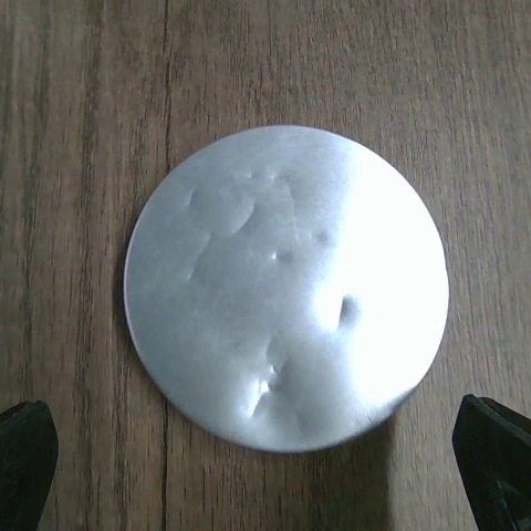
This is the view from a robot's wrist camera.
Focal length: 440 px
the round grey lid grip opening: 83 mm
